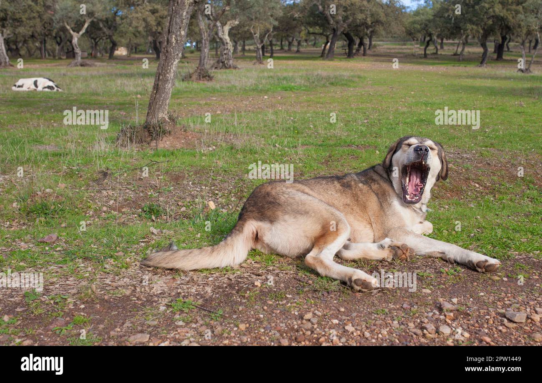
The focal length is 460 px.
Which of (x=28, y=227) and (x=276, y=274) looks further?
(x=28, y=227)

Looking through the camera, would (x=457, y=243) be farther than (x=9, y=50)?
No

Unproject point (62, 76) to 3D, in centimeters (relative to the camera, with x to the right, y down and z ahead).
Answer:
(-1476, -815, 3247)

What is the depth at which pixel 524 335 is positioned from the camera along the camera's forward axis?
3.97 m

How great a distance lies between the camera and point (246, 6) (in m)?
38.5

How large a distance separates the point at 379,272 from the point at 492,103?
1610cm

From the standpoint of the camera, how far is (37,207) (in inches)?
276

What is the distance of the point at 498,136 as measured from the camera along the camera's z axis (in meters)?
12.3

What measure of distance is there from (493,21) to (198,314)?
178ft

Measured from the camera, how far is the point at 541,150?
10852 mm

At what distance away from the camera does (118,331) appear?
3.92 m

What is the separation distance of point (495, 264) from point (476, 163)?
5.20 m

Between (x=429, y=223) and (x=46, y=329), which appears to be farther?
(x=429, y=223)

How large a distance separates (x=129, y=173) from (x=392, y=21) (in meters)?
61.6

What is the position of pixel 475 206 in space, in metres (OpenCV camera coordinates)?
(3.43, 0.26, 7.70)

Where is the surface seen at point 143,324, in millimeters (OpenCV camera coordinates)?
(-1125, 1175, 4035)

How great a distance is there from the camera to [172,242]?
554 cm

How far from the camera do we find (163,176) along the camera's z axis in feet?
28.3

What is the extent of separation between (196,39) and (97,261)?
2410 inches

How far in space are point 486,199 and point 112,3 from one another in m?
57.4

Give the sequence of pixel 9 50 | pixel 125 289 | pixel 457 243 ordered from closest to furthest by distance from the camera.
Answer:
pixel 125 289 → pixel 457 243 → pixel 9 50

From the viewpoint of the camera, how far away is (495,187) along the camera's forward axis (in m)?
8.56

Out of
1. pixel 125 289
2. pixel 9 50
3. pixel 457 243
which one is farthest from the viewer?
pixel 9 50
